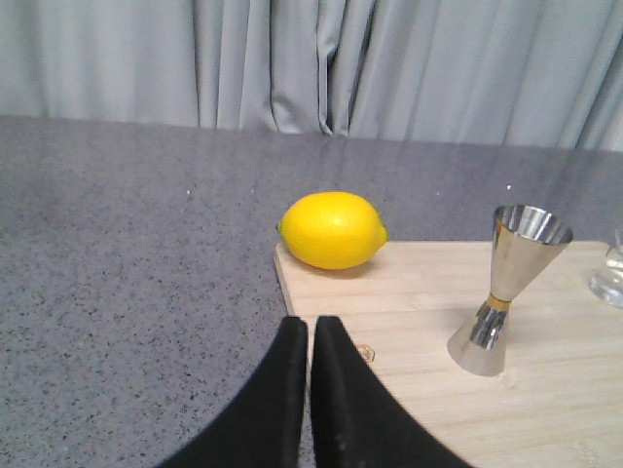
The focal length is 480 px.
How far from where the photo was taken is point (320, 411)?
9.1 cm

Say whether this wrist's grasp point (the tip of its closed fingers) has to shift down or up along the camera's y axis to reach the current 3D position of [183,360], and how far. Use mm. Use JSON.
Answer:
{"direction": "down", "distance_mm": 67}

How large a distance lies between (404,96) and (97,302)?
0.577 meters

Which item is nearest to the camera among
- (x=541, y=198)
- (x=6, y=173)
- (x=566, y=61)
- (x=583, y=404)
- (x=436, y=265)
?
(x=583, y=404)

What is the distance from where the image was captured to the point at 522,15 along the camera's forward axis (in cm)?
73.8

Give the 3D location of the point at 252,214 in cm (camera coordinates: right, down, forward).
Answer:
(-6.4, 0.0, 51.3)

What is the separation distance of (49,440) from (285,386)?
0.256m

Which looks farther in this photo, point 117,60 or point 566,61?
point 566,61

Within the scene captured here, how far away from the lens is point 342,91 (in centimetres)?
71.3

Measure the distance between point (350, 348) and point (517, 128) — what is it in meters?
0.865

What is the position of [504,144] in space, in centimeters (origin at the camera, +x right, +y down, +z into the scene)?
(34.2, -12.3, 85.7)

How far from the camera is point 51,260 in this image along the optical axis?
0.399m

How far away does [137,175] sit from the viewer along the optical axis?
1.789ft

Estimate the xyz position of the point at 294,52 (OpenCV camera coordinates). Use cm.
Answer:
(-2.5, -22.5, 66.9)

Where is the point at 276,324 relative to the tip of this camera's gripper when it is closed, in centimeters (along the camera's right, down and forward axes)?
(-2.7, 5.3, 26.0)

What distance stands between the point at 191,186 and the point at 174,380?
0.886ft

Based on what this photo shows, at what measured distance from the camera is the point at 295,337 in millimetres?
98

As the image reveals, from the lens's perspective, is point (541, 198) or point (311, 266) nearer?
point (311, 266)

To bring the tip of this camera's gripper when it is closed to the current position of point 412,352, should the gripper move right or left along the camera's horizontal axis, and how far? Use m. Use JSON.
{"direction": "right", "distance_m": 0.073}

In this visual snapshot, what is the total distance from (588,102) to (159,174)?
74.5cm

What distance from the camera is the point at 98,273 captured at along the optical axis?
394 mm

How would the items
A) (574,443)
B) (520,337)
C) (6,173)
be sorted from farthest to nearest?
1. (6,173)
2. (520,337)
3. (574,443)

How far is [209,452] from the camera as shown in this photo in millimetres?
62

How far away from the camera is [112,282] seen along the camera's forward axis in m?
0.387

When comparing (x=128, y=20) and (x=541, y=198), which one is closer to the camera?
(x=128, y=20)

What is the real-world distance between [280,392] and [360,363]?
0.060 ft

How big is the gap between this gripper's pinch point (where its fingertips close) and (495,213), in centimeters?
23.4
